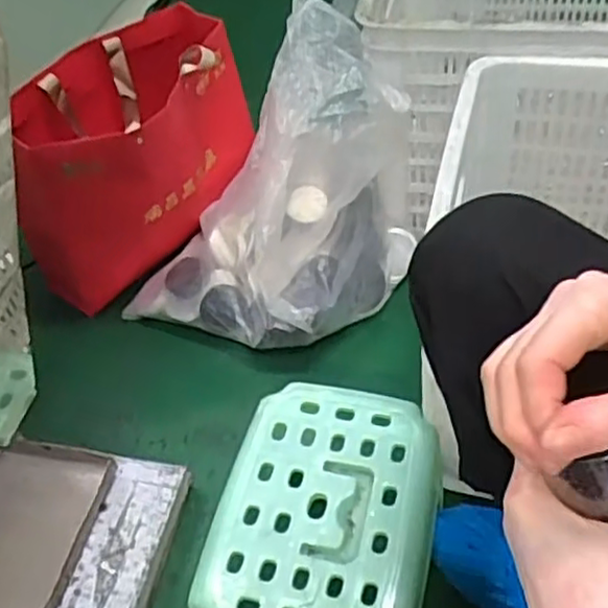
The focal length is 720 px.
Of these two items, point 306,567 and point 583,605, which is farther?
point 306,567

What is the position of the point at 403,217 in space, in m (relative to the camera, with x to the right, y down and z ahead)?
(0.150, -0.129, 1.072)

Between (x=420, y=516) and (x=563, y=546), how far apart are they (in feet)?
1.04

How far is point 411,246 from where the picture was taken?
1062 millimetres

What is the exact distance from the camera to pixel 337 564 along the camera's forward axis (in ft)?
2.02

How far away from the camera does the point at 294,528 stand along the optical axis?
64.1 cm

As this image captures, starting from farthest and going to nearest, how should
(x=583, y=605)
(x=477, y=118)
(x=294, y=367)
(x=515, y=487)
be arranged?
(x=294, y=367), (x=477, y=118), (x=515, y=487), (x=583, y=605)

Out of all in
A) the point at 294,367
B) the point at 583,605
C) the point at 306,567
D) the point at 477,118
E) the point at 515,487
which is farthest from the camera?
the point at 294,367

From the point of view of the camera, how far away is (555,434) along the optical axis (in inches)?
11.83

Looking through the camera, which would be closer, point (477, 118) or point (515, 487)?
point (515, 487)

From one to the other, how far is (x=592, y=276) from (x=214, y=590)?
1.417 ft

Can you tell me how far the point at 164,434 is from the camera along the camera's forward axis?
0.91 meters

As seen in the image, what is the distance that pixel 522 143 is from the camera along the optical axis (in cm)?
89.1

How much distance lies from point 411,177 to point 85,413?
0.54 m

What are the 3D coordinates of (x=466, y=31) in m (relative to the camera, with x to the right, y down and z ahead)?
(0.187, -0.312, 0.814)

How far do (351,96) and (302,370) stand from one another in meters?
0.35

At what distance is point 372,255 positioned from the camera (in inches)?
38.60

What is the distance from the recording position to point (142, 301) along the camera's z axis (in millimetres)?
1007

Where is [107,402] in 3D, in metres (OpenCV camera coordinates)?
(-0.251, 0.126, 0.924)

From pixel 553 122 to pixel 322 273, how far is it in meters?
0.34

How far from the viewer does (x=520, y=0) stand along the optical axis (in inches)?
46.01

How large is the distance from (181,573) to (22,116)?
613 mm

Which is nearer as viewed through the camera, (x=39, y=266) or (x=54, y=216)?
(x=54, y=216)
